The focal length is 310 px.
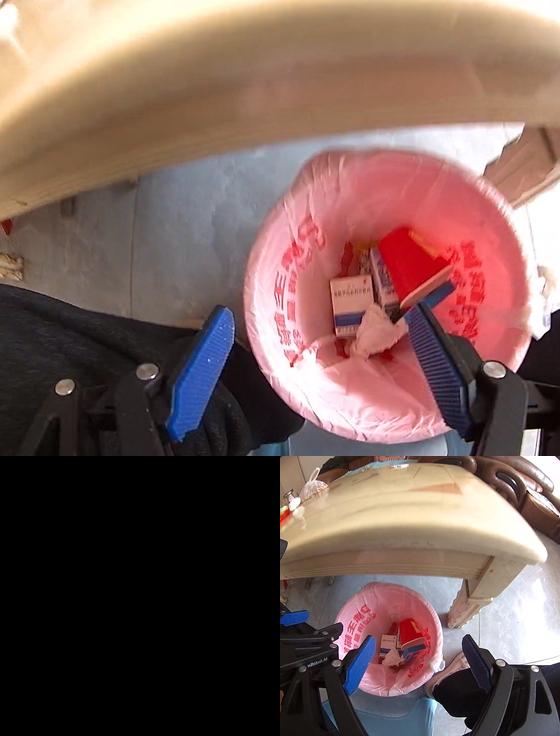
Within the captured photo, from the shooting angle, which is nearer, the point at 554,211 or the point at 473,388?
the point at 473,388

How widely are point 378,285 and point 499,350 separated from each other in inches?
7.91

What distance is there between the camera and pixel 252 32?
3.41 inches

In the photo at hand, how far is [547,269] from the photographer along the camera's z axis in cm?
37.5

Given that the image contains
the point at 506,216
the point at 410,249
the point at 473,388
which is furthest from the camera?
the point at 410,249

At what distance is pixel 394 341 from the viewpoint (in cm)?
37.0

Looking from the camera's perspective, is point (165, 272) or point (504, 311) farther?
point (165, 272)

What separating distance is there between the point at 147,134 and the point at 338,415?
24.5 cm

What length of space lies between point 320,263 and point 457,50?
0.33 metres

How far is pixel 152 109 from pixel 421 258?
1.109 ft

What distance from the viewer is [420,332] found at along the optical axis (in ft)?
0.32

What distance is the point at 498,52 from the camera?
0.08 m

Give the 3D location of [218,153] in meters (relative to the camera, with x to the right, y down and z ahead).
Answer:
(-0.039, -0.046, 0.187)

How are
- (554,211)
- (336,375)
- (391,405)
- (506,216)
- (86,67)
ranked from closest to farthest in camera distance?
(86,67) → (506,216) → (391,405) → (336,375) → (554,211)

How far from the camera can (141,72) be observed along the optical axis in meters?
0.10

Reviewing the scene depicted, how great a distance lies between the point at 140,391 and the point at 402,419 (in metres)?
0.24

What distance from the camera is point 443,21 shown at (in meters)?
0.08

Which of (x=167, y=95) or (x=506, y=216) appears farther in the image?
(x=506, y=216)

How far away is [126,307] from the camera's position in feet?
1.91

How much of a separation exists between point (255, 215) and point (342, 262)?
18.7 centimetres

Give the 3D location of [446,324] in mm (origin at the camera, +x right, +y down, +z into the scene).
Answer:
(208, 123, 342)

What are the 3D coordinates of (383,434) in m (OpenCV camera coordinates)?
(0.078, 0.168, 0.202)

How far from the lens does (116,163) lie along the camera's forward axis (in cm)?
17.7
